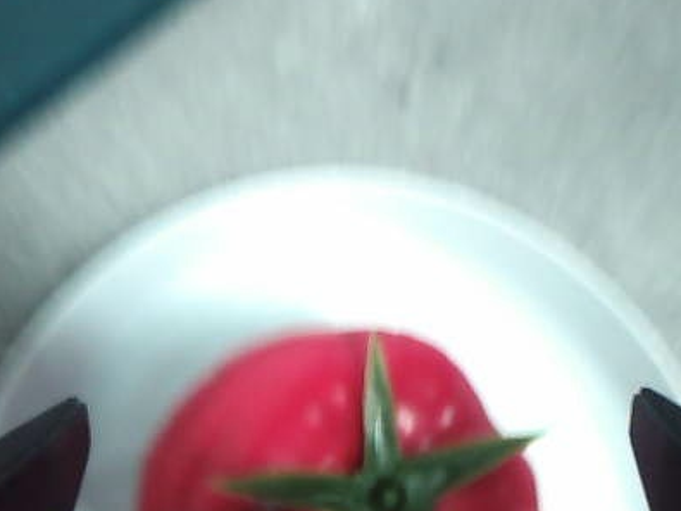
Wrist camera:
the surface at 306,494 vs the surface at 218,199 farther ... surface at 218,199
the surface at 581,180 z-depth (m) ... 0.26
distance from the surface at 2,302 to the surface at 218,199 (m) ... 0.06
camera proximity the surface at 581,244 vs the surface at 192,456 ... surface at 192,456
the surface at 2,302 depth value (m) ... 0.21
